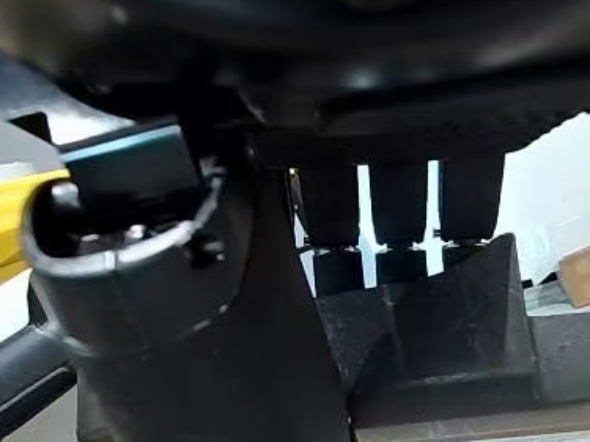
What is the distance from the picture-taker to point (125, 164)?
0.057 meters

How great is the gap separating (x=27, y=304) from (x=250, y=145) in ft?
0.503

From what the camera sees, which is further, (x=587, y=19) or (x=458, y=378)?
(x=458, y=378)

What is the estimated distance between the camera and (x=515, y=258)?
106mm

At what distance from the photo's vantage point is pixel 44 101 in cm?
6.0

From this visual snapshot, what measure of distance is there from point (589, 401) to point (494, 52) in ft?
0.228

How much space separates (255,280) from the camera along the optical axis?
0.061m

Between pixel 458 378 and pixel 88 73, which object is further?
pixel 458 378

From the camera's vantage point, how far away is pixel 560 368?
8.6 cm

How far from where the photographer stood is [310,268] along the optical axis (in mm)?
119

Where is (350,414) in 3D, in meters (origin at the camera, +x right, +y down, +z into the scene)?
(0.010, 0.037, 0.085)

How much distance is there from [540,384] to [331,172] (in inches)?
2.61

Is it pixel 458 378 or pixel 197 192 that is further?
pixel 458 378

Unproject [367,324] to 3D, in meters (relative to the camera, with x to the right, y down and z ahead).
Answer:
(0.015, 0.022, 0.097)

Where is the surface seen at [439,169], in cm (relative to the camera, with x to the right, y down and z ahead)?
(3.5, -1.3, 11.4)

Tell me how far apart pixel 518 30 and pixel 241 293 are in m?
0.042

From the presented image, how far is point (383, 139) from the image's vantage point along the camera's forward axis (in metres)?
0.071

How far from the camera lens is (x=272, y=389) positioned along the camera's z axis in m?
0.064

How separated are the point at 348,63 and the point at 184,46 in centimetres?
1.7

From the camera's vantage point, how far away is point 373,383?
87mm
